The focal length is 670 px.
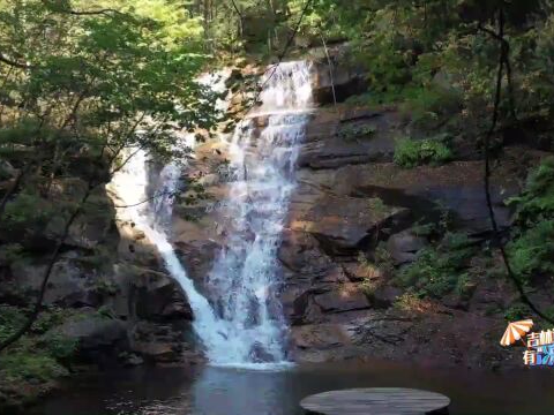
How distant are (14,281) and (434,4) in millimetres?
15151

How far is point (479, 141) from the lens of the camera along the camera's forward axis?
863 inches

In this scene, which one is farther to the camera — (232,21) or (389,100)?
(232,21)

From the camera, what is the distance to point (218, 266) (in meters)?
21.5

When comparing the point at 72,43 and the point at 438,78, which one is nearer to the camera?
the point at 72,43

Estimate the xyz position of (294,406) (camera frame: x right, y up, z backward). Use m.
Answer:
(0.29, -3.22, -10.82)

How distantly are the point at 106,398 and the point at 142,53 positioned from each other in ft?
20.2

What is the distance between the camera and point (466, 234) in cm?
1961

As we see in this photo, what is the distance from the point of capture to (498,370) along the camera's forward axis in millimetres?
14397

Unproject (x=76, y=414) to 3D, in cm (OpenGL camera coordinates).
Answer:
(-314, -326, -1064)

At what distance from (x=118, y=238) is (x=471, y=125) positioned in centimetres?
1210

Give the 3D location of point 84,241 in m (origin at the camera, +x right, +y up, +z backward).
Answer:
(-5.20, -0.92, -18.34)

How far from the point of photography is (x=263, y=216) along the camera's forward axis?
23.3m

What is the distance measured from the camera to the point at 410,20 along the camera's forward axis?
484cm

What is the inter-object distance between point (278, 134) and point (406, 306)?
33.6 feet

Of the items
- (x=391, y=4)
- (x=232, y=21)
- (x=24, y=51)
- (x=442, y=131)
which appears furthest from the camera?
(x=232, y=21)

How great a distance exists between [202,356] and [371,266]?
222 inches

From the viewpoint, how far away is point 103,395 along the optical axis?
40.9 feet

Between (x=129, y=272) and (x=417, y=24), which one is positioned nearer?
(x=417, y=24)

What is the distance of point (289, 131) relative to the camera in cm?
2612

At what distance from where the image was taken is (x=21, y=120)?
34.9 feet

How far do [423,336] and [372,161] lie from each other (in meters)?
8.10

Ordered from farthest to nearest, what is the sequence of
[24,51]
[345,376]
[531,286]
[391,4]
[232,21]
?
[232,21] → [531,286] → [345,376] → [24,51] → [391,4]
